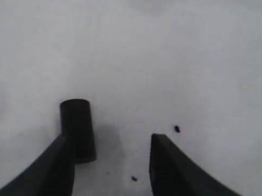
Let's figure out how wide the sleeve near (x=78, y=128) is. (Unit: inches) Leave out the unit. 0.6
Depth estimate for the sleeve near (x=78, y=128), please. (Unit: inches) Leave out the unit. 5.5
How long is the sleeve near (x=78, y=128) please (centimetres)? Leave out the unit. 3.4
